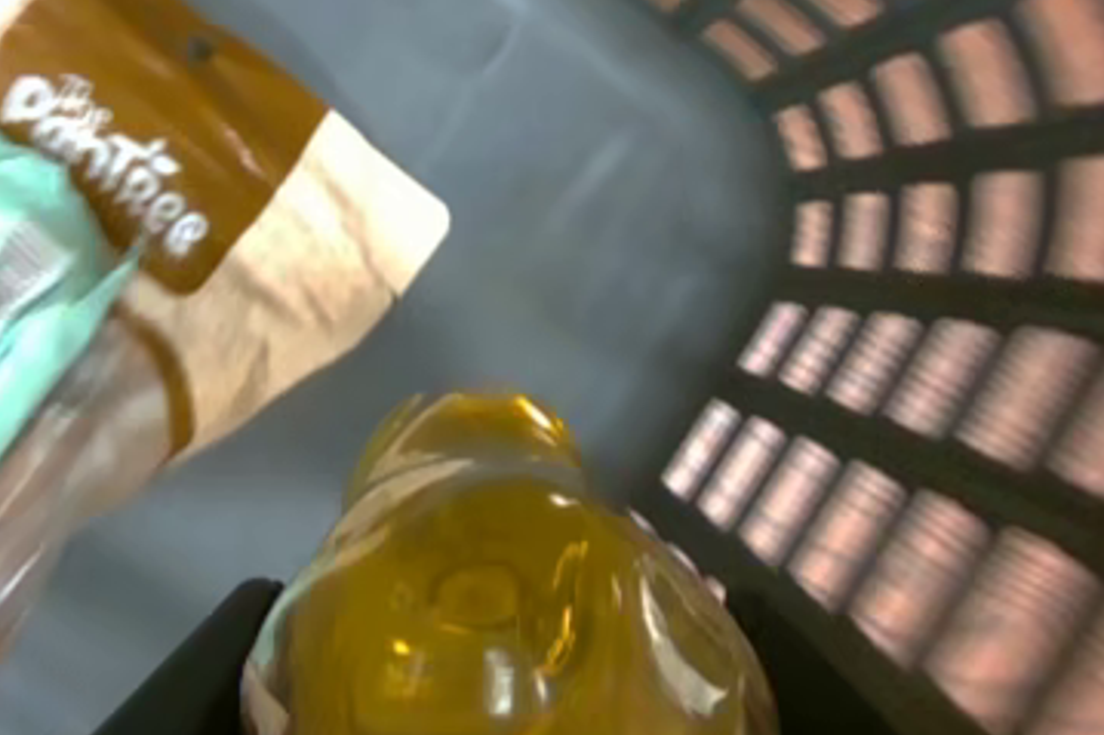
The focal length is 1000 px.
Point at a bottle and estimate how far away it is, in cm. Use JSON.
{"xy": [505, 687], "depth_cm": 7.4}
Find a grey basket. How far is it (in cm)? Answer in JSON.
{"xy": [896, 47], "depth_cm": 20.7}
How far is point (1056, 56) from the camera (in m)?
0.17
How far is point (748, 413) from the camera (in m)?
0.24
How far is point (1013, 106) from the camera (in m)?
0.18
